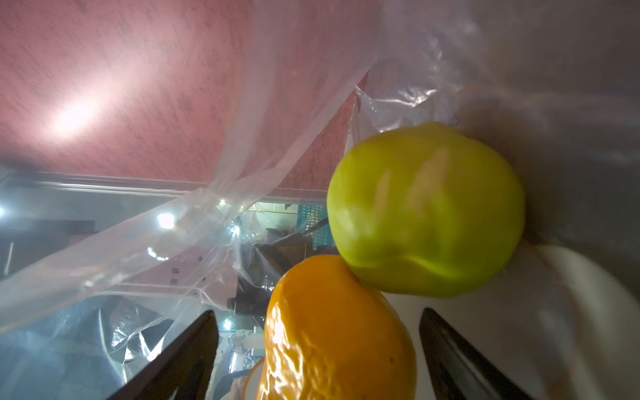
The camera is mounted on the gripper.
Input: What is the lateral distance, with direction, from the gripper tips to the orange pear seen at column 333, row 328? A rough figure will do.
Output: right: 6 millimeters
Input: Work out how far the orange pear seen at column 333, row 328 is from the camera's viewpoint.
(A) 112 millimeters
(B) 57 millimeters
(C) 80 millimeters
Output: C
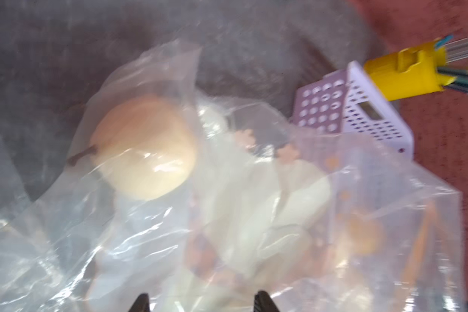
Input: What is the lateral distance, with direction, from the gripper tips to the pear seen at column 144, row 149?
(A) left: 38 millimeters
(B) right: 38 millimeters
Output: A
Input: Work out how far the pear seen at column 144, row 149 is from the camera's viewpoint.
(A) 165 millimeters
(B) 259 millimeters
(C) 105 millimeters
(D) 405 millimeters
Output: A
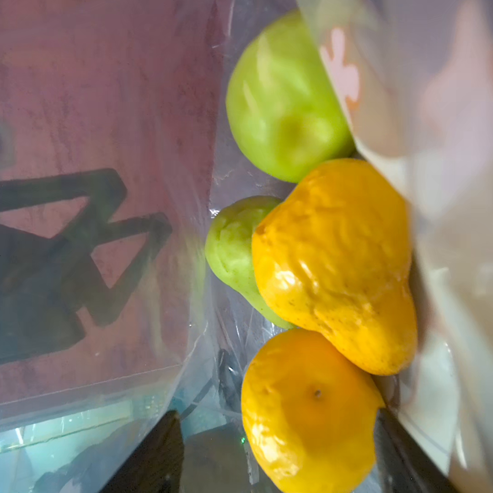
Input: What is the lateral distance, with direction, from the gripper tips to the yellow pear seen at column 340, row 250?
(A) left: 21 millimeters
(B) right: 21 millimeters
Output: B
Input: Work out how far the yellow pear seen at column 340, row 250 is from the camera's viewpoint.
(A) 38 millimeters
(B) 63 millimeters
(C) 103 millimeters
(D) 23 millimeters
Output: C
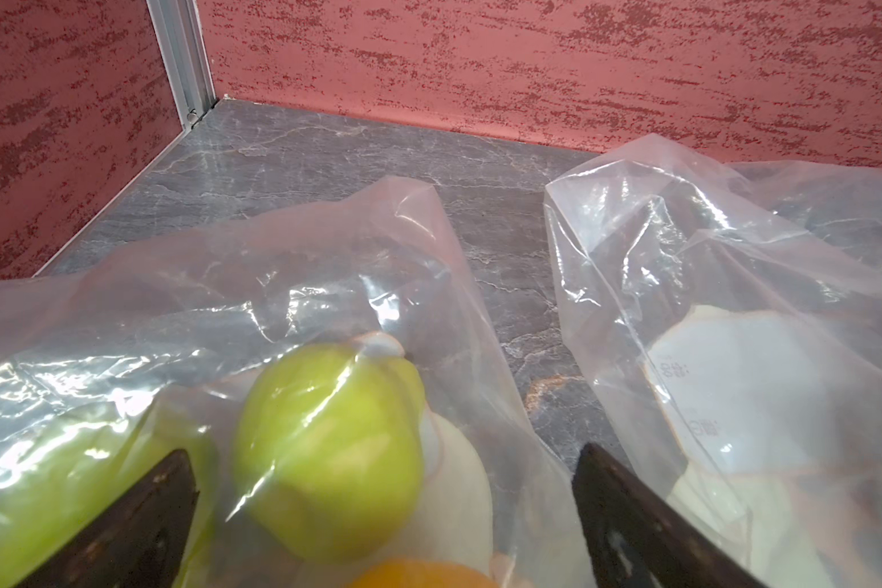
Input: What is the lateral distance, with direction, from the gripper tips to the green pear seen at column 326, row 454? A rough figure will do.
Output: left: 19 millimeters
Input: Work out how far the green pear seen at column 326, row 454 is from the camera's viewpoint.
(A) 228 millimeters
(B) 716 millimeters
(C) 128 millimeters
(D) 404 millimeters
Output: C
